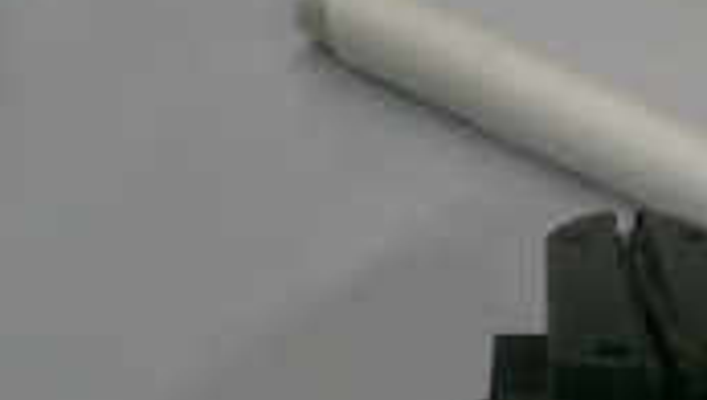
Which of the point at <610, 238> and the point at <173, 397> is the camera farther from?

the point at <173, 397>

Find the distance between the point at <75, 10> and the camera.

~143 mm

Along the viewing direction, how far away is the point at <508, 263>?

~122 mm

